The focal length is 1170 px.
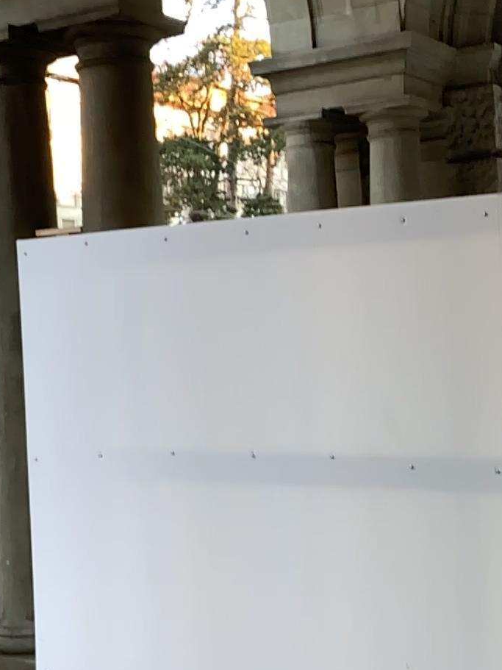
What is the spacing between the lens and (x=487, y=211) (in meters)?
4.28

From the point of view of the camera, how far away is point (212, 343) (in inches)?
195

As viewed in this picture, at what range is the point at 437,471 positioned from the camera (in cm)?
441

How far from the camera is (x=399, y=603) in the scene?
452 centimetres

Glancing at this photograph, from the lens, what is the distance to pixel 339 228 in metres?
4.60

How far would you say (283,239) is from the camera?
4748mm

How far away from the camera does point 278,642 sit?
190 inches

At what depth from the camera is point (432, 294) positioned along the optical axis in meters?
4.40
